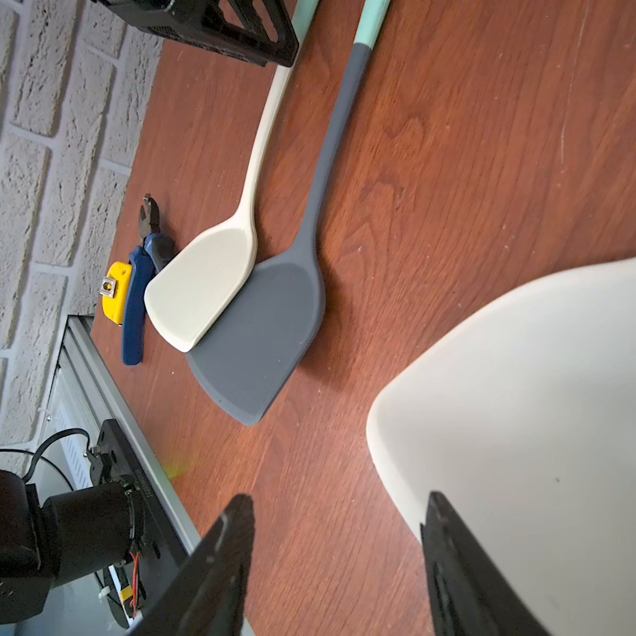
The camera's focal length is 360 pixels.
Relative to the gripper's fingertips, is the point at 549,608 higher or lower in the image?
lower
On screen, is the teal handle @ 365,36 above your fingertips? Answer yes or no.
yes
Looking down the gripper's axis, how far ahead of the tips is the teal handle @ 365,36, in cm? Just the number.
17.5
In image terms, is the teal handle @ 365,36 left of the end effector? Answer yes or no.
no
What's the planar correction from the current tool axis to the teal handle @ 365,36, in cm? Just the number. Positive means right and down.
(1.3, -12.7)
